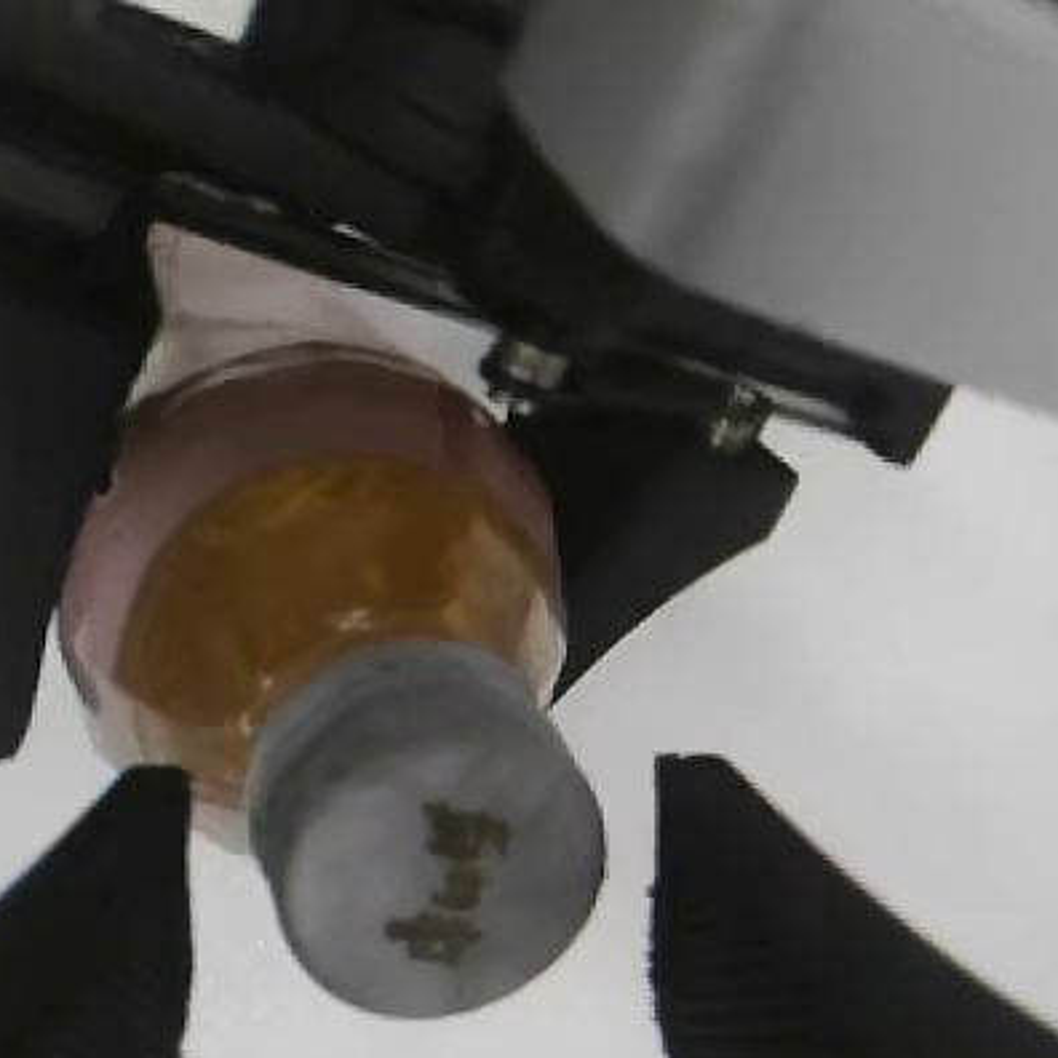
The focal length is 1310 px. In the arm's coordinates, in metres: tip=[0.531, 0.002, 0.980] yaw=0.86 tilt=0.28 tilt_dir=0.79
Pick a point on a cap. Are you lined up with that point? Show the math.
Cap: pixel (426, 858)
Spot straight below the gripper: (431, 866)
Offset right in the image ~ -0.005 m
Offset up in the image ~ 0.010 m
Image right, in the arm's axes = (cos(yaw), sin(yaw)) = (cos(0.86), sin(0.86)) = (0.652, 0.758)
Image up, in the arm's axes = (-sin(yaw), cos(yaw)) = (-0.758, 0.652)
Move = offset right * image right + offset up * image up = -0.005 * (0.652, 0.758) + 0.010 * (-0.758, 0.652) = (-0.011, 0.003) m
Goal = tip + move = (0.531, 0.002) + (-0.011, 0.003) = (0.520, 0.005) m
Distance to move = sqrt((-0.011)**2 + 0.003**2) = 0.011 m
Lined up (within 0.02 m)? 0.011 < 0.02, so yes
